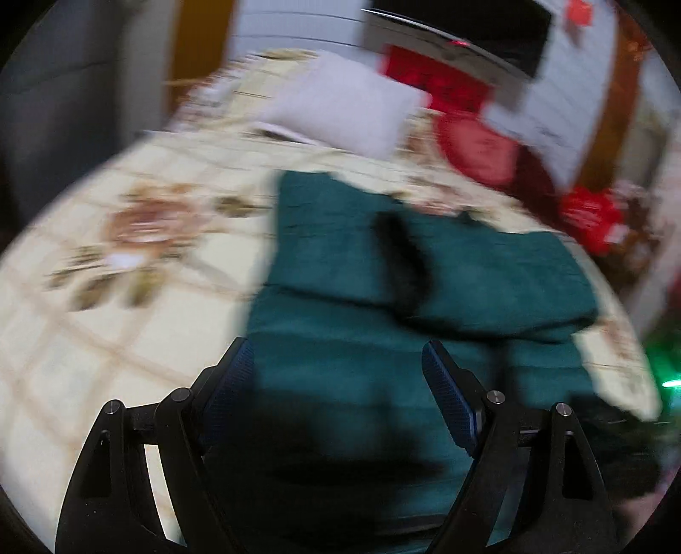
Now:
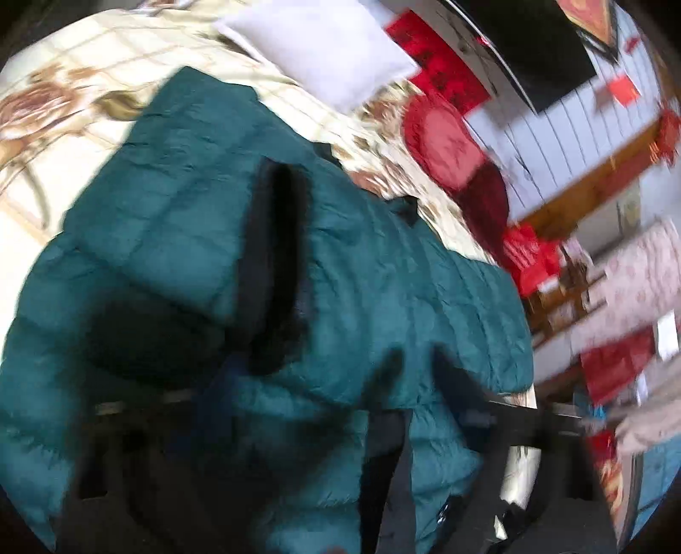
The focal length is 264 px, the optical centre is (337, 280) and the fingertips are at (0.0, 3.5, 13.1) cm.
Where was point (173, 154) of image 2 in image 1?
[318, 226]
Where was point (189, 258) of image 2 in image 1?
[353, 276]
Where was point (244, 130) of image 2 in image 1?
[349, 201]
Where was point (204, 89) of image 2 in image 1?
[303, 182]
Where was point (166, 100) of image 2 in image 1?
[291, 196]
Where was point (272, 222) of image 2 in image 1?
[394, 246]
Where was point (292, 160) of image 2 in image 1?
[386, 210]
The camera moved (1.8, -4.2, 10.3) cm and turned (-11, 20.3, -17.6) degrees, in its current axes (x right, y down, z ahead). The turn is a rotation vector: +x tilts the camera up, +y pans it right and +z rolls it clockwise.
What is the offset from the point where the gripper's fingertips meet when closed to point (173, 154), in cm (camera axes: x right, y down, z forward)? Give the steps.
In image 1: (318, 226)
Lens distortion: too large to triangulate
Estimated depth ~ 12.5 cm
Right of the camera ~ -10.0 cm
Down from the camera ~ -7.7 cm
From the fingertips = (right, down, depth) - fingertips = (-10.0, -7.7, 12.5) - (0.0, 3.5, 13.1) = (-10.0, -11.2, -0.6) cm
Between the fingers? no
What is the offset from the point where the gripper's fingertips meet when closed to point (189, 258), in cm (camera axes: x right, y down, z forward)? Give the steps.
In image 1: (353, 276)
Lens distortion: too large to triangulate
Estimated depth ~ 11.3 cm
Right of the camera ~ -7.2 cm
Down from the camera ~ -1.0 cm
From the fingertips = (right, down, depth) - fingertips = (-7.2, -1.0, 11.3) - (0.0, 3.5, 13.1) = (-7.2, -4.5, -1.8) cm
Between the fingers? no
